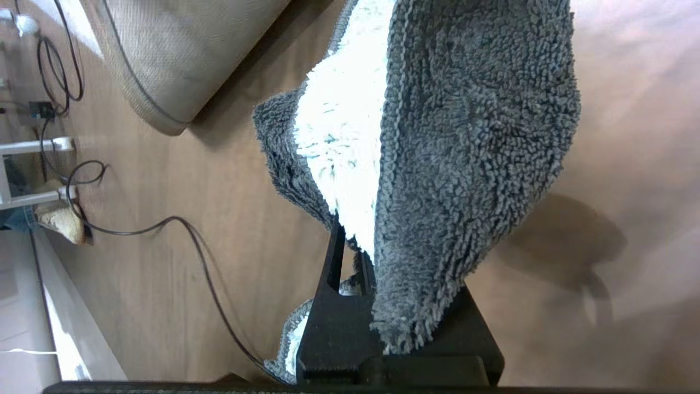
The surface at column 271, row 297 lies at roughly 48.8 centimeters from the camera.
The camera's distance to the surface at column 74, row 369 is greater than its distance to the surface at column 16, row 46 by 45.9 centimeters.
Measured from the camera, the surface at column 263, row 222 is 46.2 centimeters away.
The range from the camera to the surface at column 255, row 54 is 40.2 centimeters.
Relative to the camera, the surface at column 623, row 104 sits at a depth of 20.9 centimeters.
The surface at column 646, row 234 is at a depth of 21.5 centimeters.
The actual distance between the surface at column 74, row 369 and the surface at column 263, row 222 is close to 180.5 centimeters.
